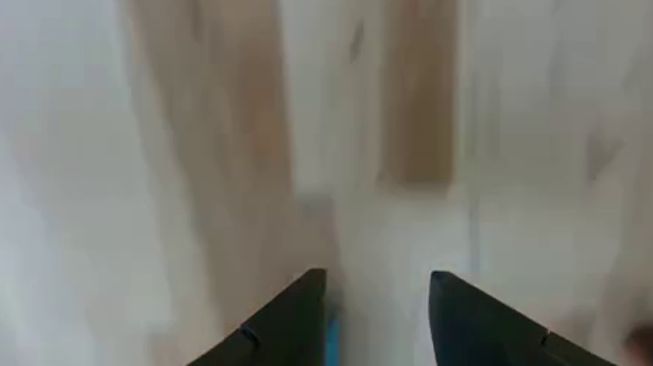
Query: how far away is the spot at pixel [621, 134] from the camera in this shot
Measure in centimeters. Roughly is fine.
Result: 12 centimeters.
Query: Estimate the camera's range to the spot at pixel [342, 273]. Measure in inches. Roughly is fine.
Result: 5 inches.
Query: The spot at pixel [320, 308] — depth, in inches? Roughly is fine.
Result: 3 inches.
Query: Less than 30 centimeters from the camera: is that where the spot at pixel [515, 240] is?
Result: Yes.
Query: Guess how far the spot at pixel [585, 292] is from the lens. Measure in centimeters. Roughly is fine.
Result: 13 centimeters.
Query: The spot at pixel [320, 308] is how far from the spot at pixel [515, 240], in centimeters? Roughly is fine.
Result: 7 centimeters.
